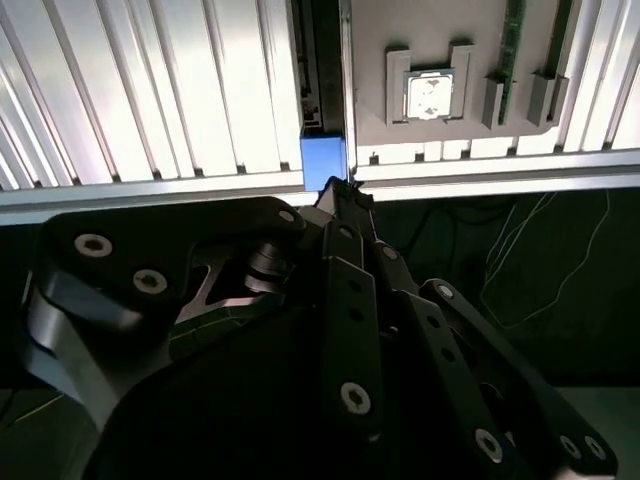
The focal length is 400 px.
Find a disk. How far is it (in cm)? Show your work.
Position in the image: (323, 161)
Edge pixels: (302, 164), (345, 162)
Span in pixels = √((345 − 302)² + (164 − 162)²) = 43 px
Actual span ≈ 2.0 cm
Depth = focal length × actual span ÷ span in pixels = 400 × 2.0 ÷ 43 = 18.6 cm
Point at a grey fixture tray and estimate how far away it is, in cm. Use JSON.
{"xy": [420, 31], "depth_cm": 28.5}
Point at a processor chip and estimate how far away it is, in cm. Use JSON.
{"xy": [431, 96], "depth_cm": 29.8}
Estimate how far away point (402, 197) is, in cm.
36.5
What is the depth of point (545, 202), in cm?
126.7
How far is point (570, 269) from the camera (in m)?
1.405
